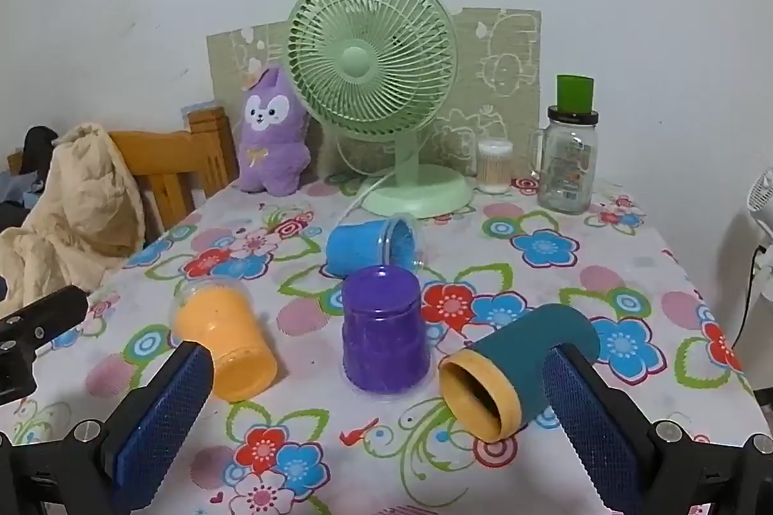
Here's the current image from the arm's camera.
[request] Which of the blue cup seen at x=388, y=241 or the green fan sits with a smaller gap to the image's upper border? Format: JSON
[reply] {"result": "the green fan"}
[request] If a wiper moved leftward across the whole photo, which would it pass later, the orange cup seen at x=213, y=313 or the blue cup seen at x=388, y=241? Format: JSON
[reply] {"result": "the orange cup"}
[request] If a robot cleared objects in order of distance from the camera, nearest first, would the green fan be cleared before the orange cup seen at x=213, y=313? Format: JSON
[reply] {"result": "no"}
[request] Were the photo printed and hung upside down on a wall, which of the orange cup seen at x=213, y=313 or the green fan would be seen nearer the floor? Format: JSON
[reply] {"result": "the green fan"}
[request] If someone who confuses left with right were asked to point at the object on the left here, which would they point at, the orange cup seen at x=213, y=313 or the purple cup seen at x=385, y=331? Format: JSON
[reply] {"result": "the purple cup"}
